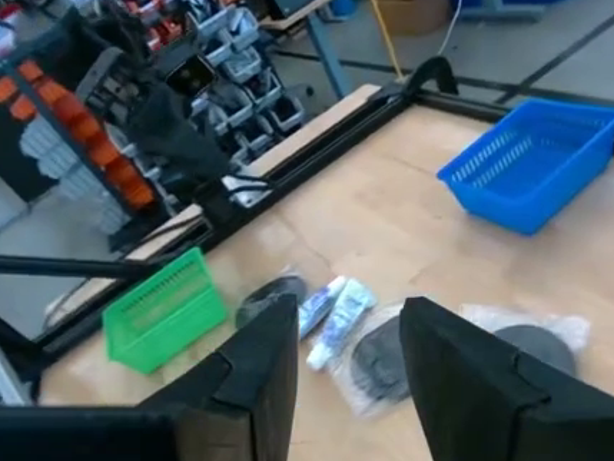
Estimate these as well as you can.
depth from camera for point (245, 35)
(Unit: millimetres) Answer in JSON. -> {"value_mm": 2161}
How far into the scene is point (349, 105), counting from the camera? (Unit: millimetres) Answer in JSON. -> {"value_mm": 882}
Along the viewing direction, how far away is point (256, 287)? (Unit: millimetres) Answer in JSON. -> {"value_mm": 599}
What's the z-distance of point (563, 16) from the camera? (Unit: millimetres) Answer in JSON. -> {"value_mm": 2672}
